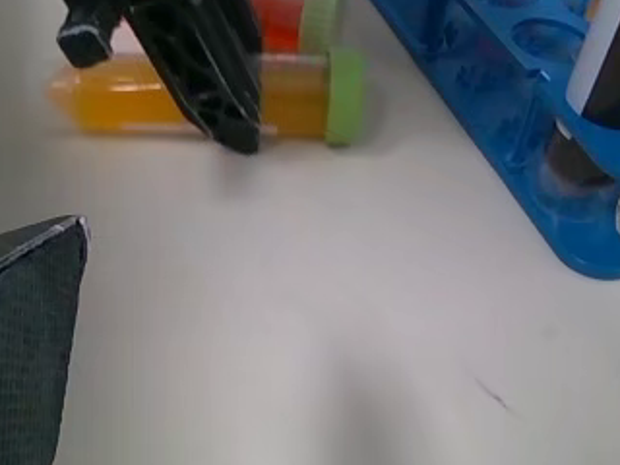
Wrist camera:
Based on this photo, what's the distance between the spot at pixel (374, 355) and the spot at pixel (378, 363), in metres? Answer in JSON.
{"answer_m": 0.003}
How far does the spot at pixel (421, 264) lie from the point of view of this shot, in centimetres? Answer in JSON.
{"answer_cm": 23.8}
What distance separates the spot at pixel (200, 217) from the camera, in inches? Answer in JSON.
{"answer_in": 9.5}
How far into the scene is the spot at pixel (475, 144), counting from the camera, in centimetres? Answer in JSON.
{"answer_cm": 28.1}
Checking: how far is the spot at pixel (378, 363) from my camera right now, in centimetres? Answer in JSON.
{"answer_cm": 21.0}
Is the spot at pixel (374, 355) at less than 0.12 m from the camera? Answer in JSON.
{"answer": false}
